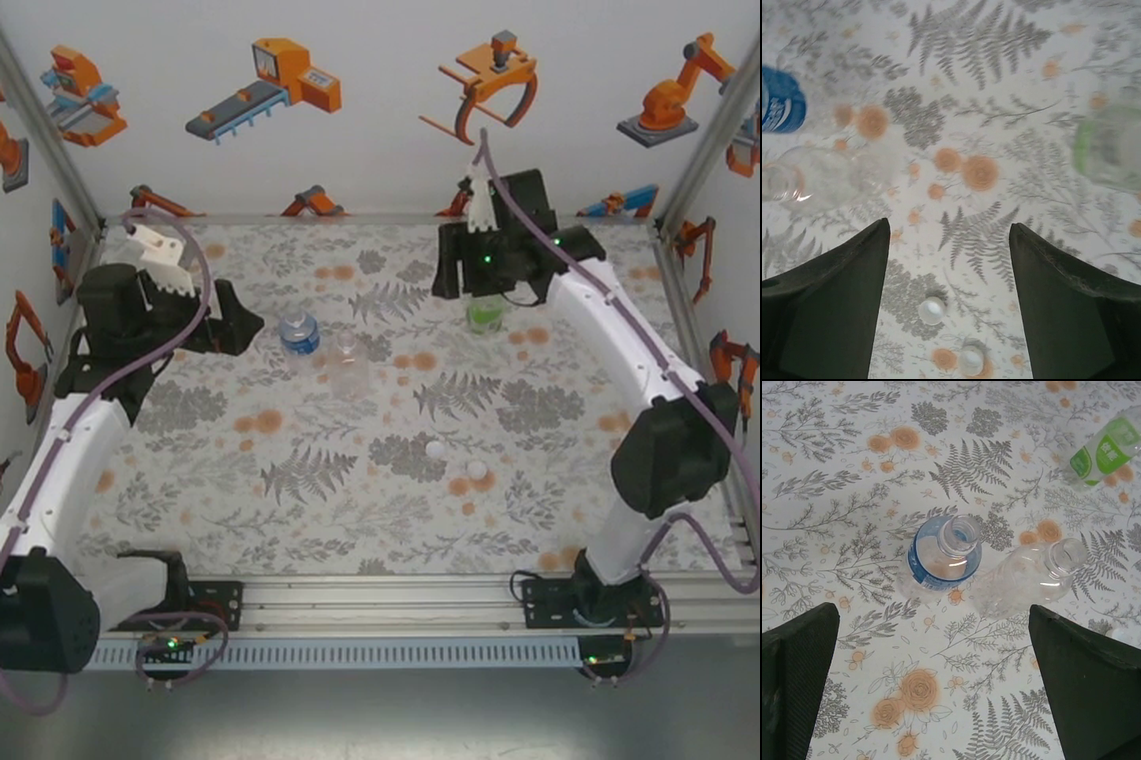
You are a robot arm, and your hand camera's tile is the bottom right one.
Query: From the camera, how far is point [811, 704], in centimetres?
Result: Roughly 11.4 cm.
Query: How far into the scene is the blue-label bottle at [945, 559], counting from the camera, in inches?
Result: Its depth is about 10.3 in.
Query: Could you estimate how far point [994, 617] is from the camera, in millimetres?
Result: 396 mm.
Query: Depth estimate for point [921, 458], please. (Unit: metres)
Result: I'd estimate 0.439 m.
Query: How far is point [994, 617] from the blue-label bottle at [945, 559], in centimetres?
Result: ~16.2 cm
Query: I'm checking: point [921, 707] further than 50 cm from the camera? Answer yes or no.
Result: no
